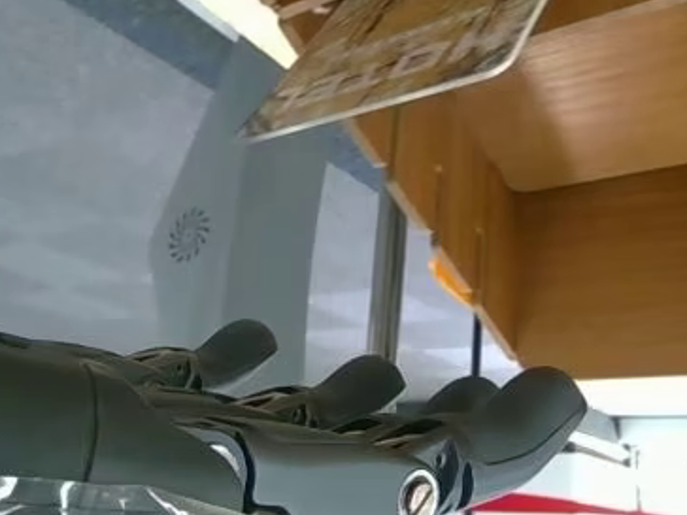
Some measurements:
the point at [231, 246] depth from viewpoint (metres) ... 1.29
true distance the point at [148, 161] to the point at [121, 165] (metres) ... 0.11
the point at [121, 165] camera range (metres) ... 2.45
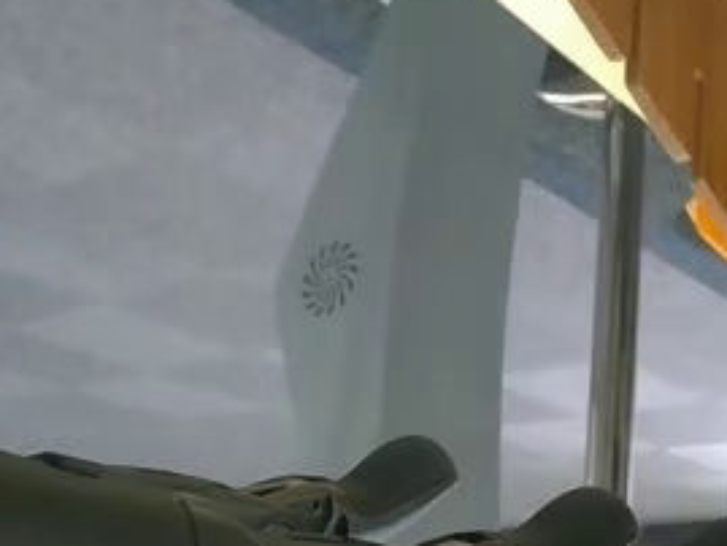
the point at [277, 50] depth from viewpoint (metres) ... 1.97
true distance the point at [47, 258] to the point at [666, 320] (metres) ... 1.55
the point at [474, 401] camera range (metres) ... 1.36
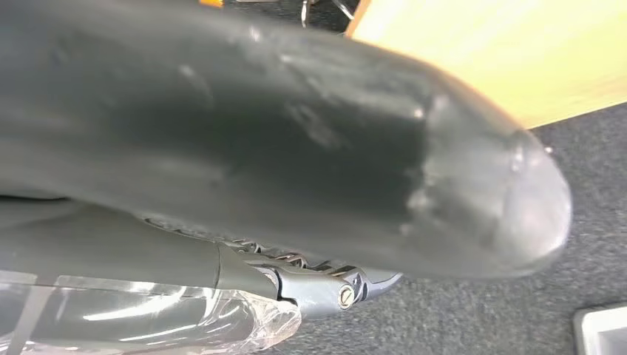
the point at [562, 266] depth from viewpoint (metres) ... 0.98
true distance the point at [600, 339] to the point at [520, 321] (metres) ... 0.25
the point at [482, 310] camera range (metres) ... 0.92
